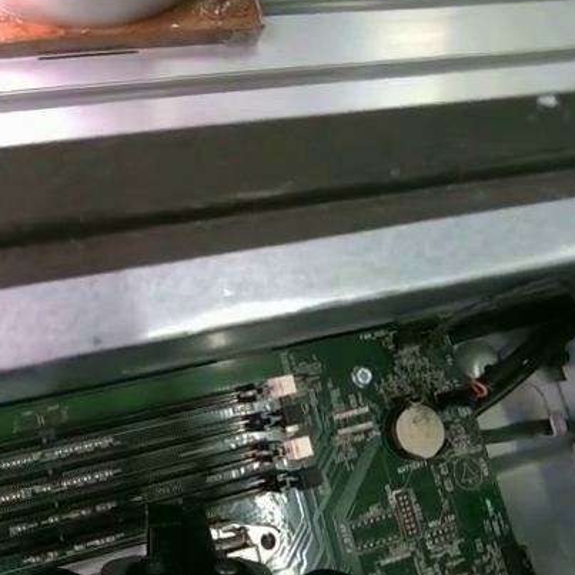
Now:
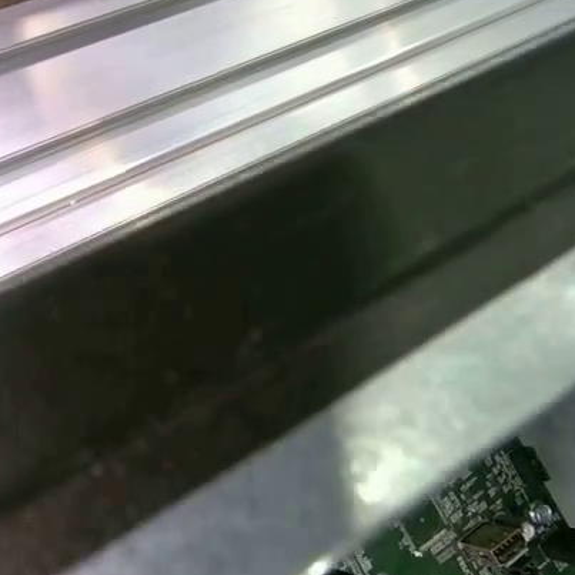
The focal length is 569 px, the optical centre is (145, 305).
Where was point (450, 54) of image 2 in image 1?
hidden
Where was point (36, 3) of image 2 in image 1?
[170, 51]
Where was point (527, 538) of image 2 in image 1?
out of view
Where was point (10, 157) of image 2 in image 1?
hidden
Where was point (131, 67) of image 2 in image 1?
[237, 120]
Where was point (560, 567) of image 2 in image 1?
out of view
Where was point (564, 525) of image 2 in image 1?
out of view
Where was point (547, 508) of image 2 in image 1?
out of view
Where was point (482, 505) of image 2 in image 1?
out of view
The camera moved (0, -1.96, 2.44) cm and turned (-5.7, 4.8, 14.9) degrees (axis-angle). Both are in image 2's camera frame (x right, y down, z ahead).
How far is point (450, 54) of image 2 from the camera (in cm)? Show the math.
Same point in image 1: hidden, so can't triangulate
Estimated depth ≈ 25.1 cm
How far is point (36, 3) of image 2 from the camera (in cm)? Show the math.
Same point in image 1: (170, 51)
Lens distortion: small
With the camera's turn undone = (170, 51) rotated by (5.7, -4.8, -14.9) degrees = (45, -13)
Disparity in y = -13 - 3 = -16 px
Pixels from centre = -13 - 305 = -318 px
Depth = (focal length * move down - pixels from centre * move ahead) / disparity = (569 * (-1.96) - (-318) * 2.44) / (-16) = (-1115.24 - (-775.92)) / (-16) = -339.32 / (-16) = 21.2 cm
